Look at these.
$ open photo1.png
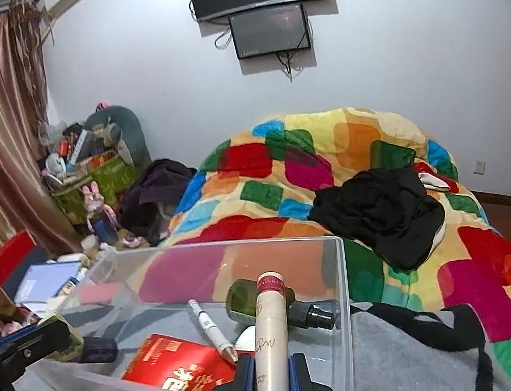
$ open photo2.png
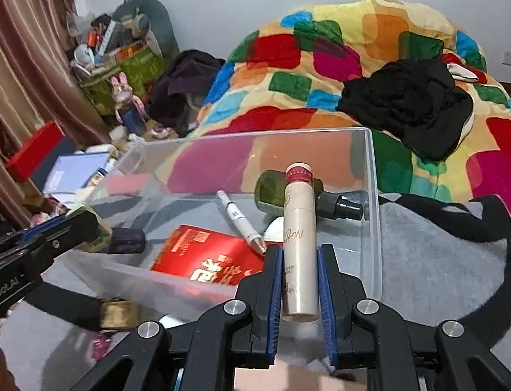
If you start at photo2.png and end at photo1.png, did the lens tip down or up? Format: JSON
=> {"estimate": "up"}
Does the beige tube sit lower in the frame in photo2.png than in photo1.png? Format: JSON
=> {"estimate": "no"}
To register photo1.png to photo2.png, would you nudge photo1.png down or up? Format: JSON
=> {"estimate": "up"}
